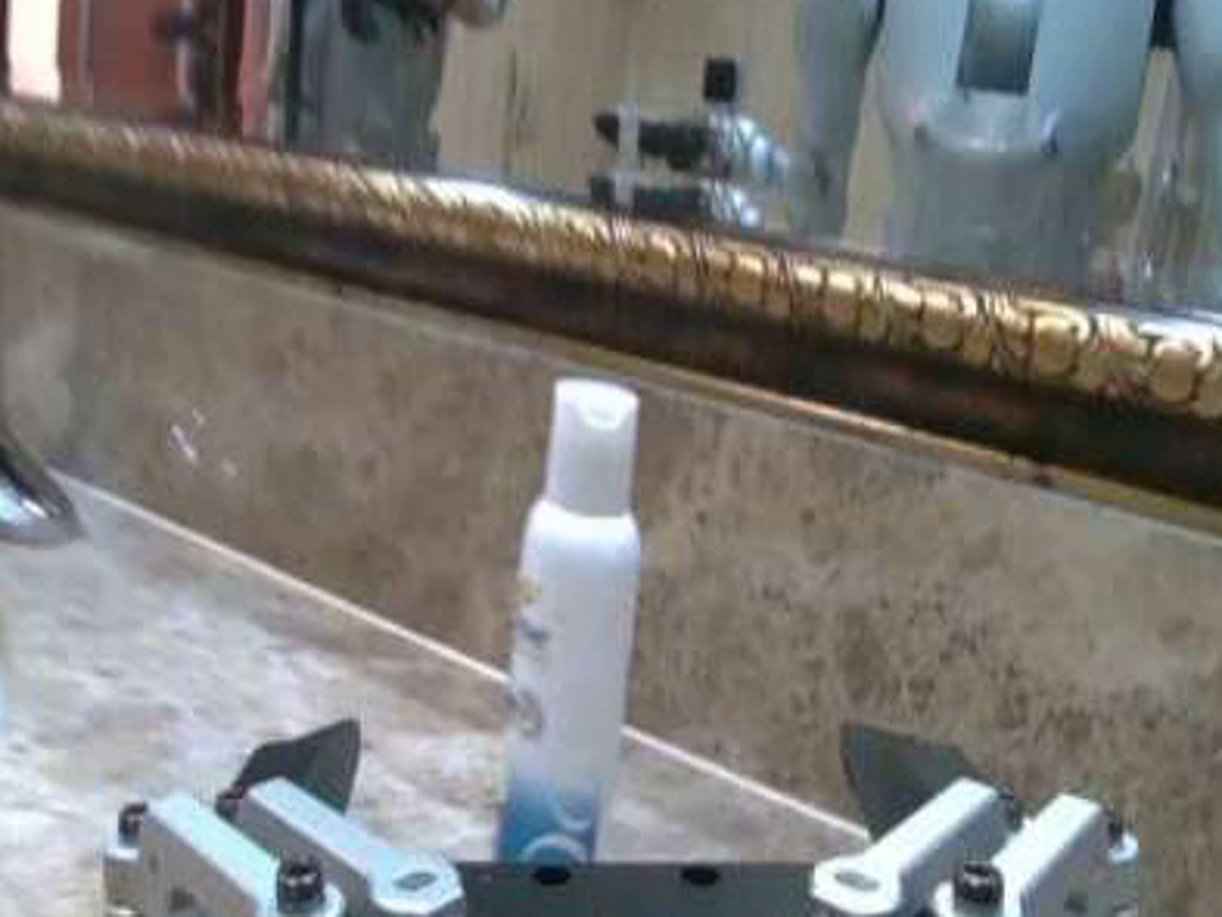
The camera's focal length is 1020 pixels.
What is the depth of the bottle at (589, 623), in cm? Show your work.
Real span: about 3.9 cm
Edges: (513, 616), (637, 628)
Apparent span = sqrt((637 - 513)^2 + (628 - 616)^2) = 125 px
Depth = focal length * real span / apparent span = 1020 * 3.9 / 125 = 31.8 cm
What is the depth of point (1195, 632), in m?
0.37
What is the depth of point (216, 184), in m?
0.56
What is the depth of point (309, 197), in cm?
53.3
